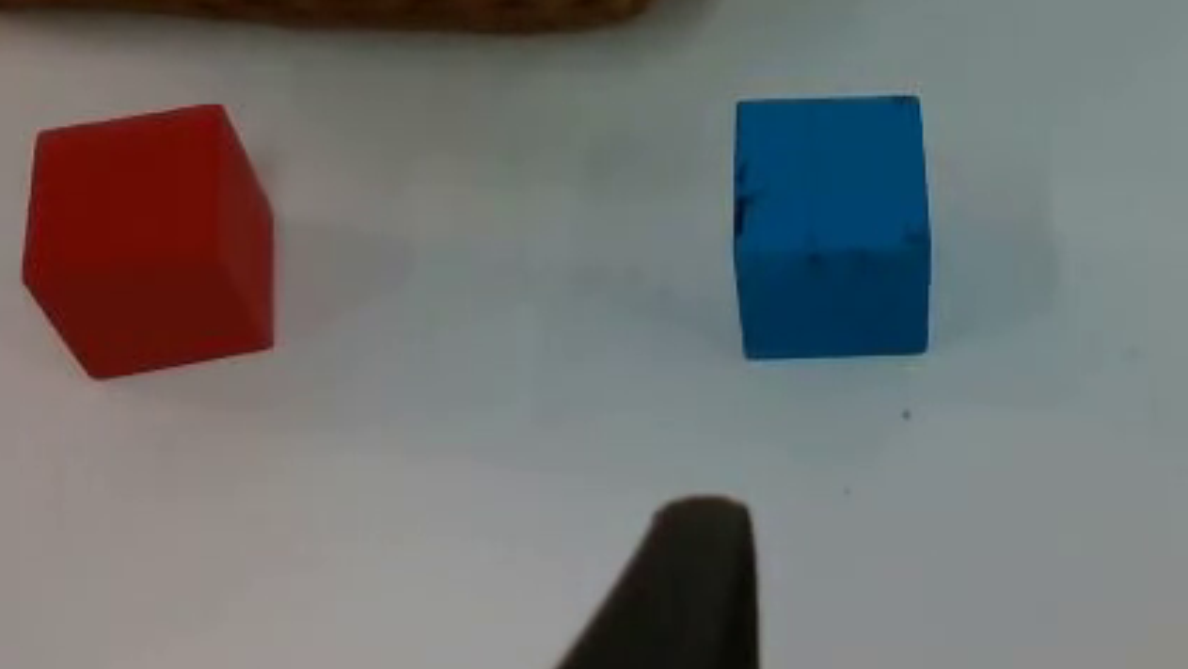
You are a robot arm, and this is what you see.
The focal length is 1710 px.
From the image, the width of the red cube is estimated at 2.7 inches.
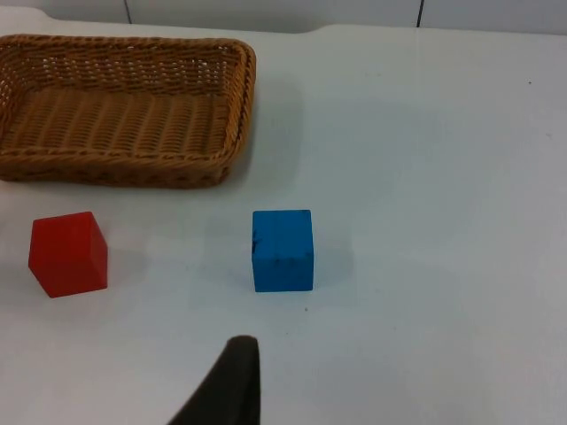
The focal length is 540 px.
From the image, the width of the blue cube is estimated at 1.9 inches.
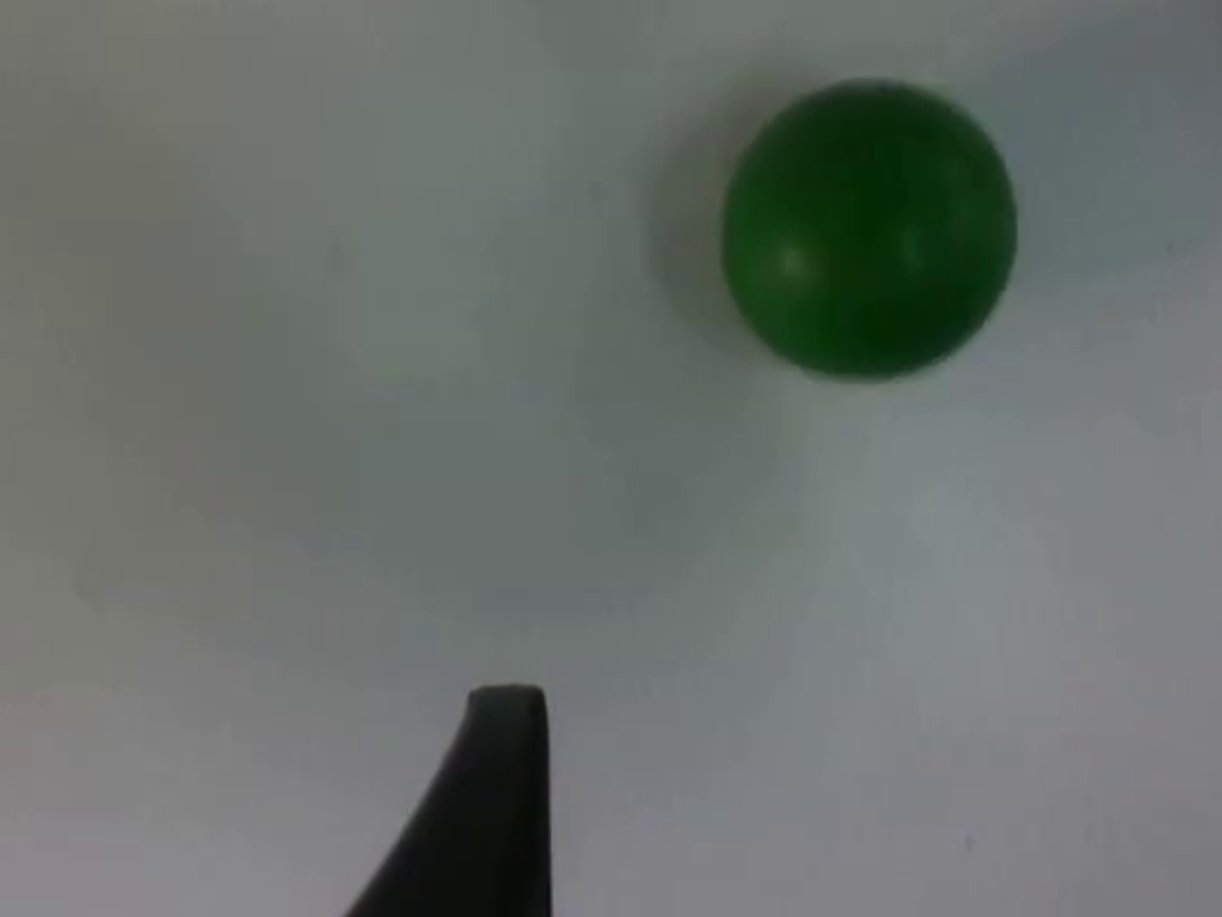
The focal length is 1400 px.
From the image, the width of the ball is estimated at 1.6 inches.
